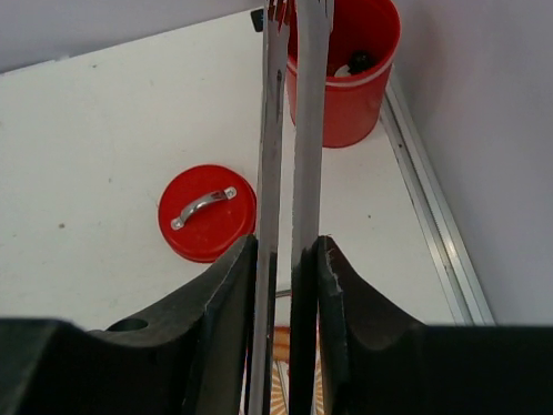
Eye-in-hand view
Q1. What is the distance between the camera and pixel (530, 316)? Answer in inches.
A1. About 15.2 inches from the camera.

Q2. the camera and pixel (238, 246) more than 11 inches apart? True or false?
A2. False

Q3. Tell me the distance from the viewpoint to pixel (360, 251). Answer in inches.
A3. It's 18.5 inches away.

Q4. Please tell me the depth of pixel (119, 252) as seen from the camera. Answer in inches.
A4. It's roughly 19.6 inches from the lens.

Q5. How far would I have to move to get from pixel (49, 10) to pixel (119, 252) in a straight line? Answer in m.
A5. Approximately 0.287 meters.

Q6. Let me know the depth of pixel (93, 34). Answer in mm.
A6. 552 millimeters or so.

